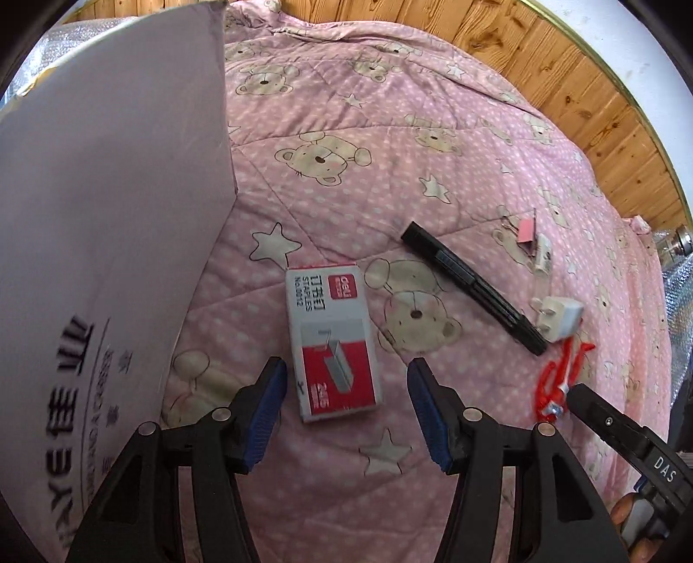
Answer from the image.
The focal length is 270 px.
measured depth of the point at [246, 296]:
130 mm.
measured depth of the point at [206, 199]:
106 mm.
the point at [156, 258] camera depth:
78 mm.
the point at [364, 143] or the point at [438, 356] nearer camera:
The point at [438, 356].
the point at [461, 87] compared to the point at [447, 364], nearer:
The point at [447, 364].
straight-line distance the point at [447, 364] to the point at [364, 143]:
176 mm.
